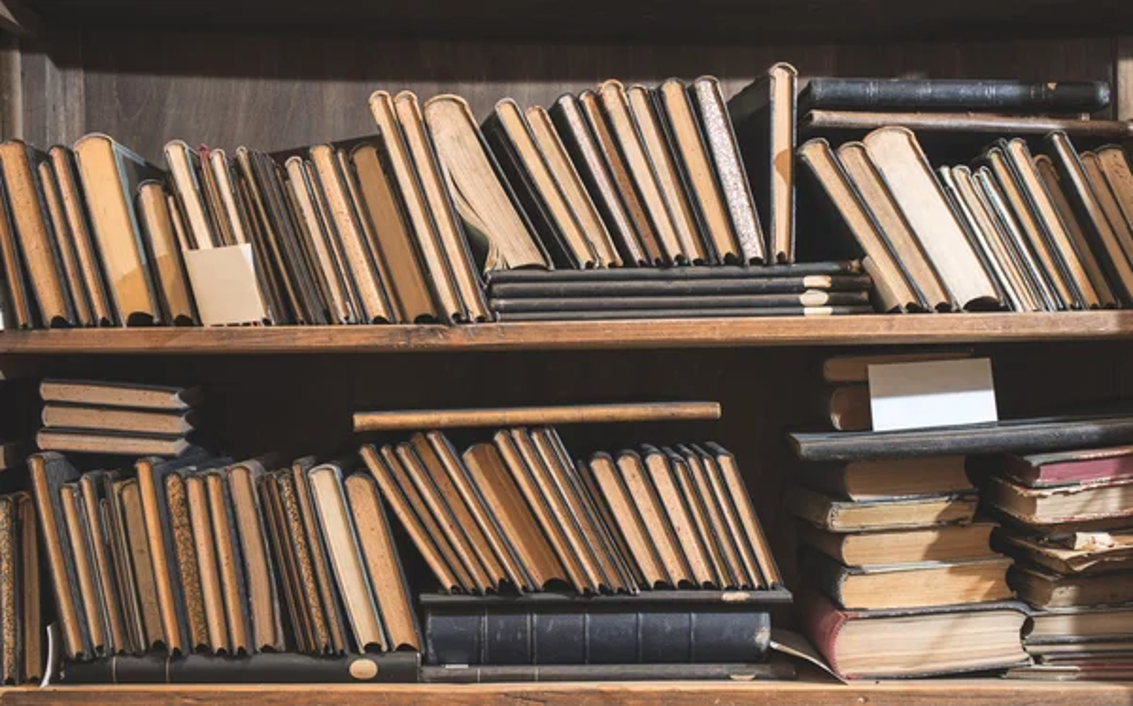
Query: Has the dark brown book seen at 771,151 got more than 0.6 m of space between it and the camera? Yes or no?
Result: Yes
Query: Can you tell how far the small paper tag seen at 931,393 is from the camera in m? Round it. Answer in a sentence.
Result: The camera sees the small paper tag seen at 931,393 at a depth of 1.6 m.
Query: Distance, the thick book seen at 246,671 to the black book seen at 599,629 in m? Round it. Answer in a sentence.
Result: The estimated distance from the black book seen at 599,629 to the thick book seen at 246,671 is 0.4 m.
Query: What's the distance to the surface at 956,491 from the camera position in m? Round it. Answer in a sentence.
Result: The depth of the surface at 956,491 is 1.6 m.
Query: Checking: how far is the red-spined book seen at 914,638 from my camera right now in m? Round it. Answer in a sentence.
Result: The picture puts the red-spined book seen at 914,638 at a depth of 1.6 m.
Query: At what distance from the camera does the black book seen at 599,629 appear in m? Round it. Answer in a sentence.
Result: From the lens, the black book seen at 599,629 is about 1.6 m away.
